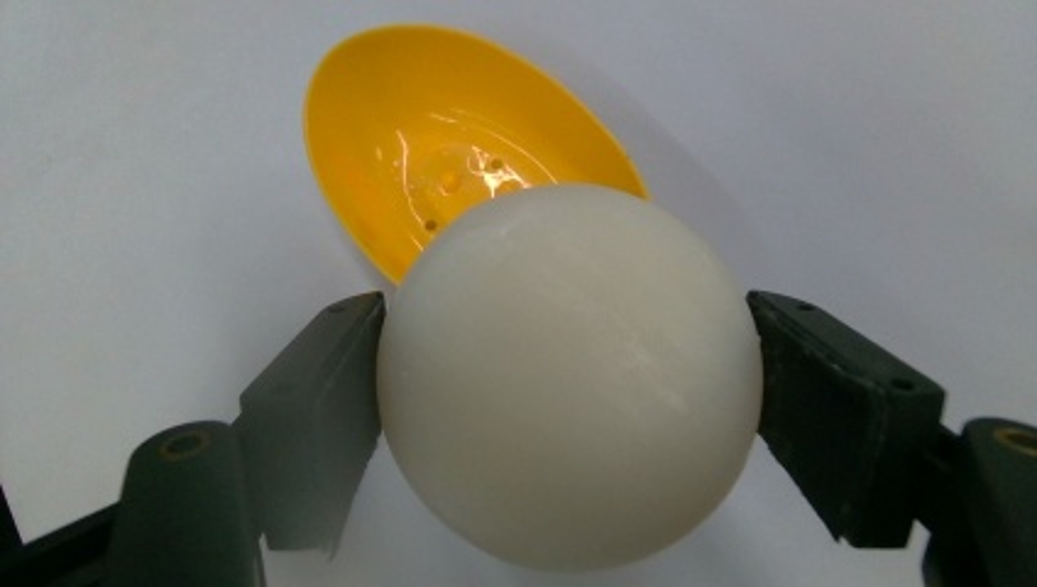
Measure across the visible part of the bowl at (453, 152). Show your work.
True size ≈ 7.9 cm
Opposite edges: (318, 178), (565, 92)
Apparent size = √((565 - 318)² + (178 - 92)²) = 262 px
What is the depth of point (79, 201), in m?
0.235
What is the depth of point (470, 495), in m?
0.073
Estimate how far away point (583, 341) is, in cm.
7.1
